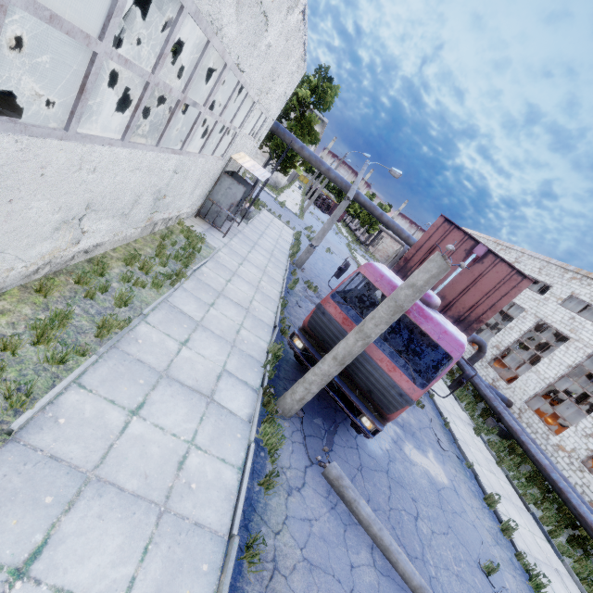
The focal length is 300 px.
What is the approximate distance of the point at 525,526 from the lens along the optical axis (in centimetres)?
1016

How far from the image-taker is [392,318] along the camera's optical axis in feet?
17.8

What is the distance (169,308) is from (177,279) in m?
1.12

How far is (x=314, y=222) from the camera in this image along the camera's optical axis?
39.6 meters

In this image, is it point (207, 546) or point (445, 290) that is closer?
point (207, 546)

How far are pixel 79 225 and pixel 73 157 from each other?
5.35 ft

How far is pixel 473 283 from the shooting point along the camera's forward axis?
870cm

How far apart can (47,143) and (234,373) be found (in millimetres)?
5089

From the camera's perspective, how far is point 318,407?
7777 millimetres

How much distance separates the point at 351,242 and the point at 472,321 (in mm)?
43369

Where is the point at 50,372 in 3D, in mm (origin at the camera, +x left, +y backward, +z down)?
(3562, -4293, 1107)

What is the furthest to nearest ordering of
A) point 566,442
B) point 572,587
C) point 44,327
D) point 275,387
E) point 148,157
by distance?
point 566,442
point 572,587
point 275,387
point 148,157
point 44,327

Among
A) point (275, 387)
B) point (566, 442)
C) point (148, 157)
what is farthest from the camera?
point (566, 442)

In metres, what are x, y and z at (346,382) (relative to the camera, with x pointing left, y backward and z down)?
(-1.14, -6.70, 1.94)

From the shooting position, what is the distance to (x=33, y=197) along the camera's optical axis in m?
4.11

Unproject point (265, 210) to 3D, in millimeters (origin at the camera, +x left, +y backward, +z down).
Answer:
(2534, -24203, -6996)

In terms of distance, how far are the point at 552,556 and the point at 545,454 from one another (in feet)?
20.7

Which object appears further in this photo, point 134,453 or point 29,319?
point 29,319

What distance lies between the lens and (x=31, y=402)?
3.86m

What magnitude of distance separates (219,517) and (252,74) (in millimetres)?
10422

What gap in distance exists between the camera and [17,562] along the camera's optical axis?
2.81 meters

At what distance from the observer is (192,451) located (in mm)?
4730

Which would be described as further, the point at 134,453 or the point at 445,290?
the point at 445,290
